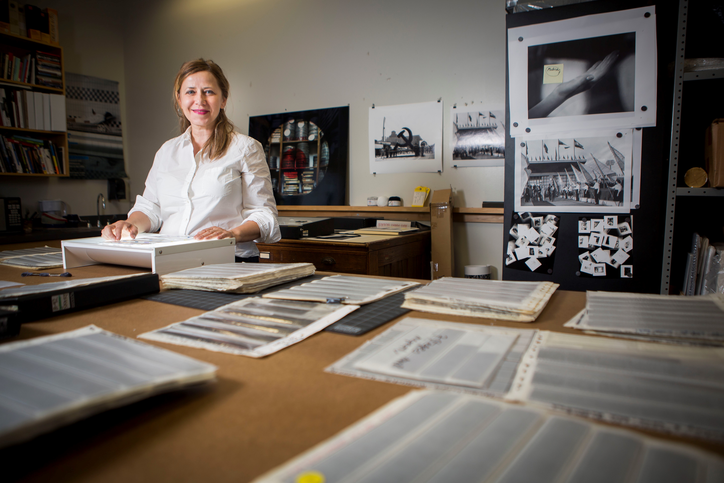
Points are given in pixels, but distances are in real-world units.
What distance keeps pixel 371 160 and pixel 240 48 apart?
1.58 m

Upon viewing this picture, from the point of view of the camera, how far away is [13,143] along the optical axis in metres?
3.13

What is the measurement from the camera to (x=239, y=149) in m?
1.78

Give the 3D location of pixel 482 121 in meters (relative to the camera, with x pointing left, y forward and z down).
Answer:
(-0.76, 2.69, -0.76)

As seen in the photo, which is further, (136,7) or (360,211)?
(136,7)

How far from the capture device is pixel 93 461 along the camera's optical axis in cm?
38

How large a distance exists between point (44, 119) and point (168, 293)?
3.19 m

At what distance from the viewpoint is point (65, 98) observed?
11.5 feet

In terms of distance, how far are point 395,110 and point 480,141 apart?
0.64m

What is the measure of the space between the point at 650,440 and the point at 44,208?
4075 mm

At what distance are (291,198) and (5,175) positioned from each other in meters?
2.13

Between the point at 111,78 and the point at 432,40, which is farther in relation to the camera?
the point at 111,78

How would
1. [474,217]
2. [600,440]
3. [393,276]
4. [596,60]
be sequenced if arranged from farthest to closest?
[474,217] > [393,276] > [596,60] > [600,440]

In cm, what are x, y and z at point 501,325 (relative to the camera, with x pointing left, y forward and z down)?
(-24, 72, 14)

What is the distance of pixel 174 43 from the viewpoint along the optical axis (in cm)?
398

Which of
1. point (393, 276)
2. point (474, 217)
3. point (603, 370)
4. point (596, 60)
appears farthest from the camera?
point (474, 217)

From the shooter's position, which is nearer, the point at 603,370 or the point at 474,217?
the point at 603,370

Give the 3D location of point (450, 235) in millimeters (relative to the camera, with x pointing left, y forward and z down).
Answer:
(-563, 2699, -35)

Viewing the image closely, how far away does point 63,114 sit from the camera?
337 centimetres

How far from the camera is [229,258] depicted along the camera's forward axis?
1.35 m

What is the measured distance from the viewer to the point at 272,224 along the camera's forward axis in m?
1.71

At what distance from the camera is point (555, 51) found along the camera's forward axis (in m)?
1.72

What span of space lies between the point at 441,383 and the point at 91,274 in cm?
115
